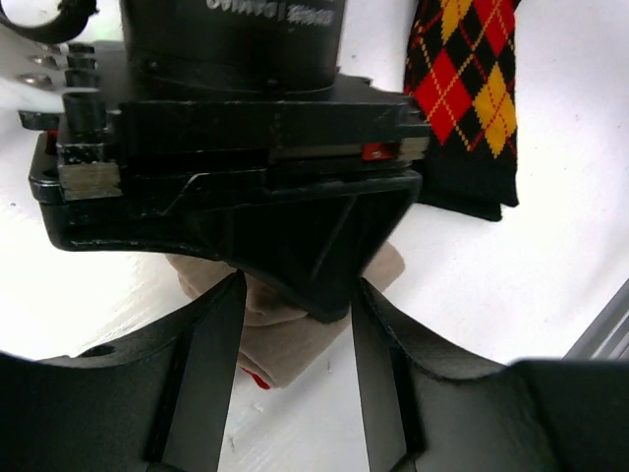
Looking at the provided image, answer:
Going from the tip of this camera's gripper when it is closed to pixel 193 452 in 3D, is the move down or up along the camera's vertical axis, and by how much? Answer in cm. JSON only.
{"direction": "down", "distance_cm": 3.2}

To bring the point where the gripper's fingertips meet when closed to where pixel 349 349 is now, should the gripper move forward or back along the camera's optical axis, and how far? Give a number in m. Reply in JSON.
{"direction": "forward", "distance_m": 0.055}

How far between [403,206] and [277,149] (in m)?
0.052

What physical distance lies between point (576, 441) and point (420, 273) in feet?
0.641

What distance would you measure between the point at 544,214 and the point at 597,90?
0.107 m

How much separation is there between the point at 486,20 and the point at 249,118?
222mm

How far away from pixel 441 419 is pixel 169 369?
50mm

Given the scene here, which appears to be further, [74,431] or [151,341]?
[151,341]

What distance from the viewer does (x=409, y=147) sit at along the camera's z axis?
4.15 inches

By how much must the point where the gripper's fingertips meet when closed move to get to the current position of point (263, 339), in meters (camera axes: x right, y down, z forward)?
(-0.014, 0.023, 0.006)

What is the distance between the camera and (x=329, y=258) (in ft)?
0.439

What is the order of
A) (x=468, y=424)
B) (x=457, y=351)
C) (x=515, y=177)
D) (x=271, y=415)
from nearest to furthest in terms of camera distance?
(x=468, y=424) → (x=457, y=351) → (x=271, y=415) → (x=515, y=177)

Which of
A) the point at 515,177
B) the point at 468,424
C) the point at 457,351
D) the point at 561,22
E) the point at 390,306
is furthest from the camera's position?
the point at 561,22

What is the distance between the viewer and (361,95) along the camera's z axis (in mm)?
96

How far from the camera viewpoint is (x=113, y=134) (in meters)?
0.067

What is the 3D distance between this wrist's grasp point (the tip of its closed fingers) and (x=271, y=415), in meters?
0.082

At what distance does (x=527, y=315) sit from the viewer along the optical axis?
9.63 inches

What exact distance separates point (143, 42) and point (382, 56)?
0.167 m

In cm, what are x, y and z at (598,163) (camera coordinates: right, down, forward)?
(20.4, -5.4, 27.2)

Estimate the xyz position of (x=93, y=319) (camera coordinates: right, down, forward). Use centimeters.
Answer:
(-9.6, 3.5, 16.6)

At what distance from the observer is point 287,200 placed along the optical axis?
3.85 inches

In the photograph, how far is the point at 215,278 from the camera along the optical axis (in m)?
0.167

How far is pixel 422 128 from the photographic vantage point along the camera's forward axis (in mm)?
103

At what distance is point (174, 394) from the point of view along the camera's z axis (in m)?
0.076

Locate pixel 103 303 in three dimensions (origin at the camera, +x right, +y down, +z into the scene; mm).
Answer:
(-92, 28, 168)

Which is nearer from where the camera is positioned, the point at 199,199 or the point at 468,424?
the point at 468,424

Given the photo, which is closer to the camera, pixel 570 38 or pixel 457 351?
pixel 457 351
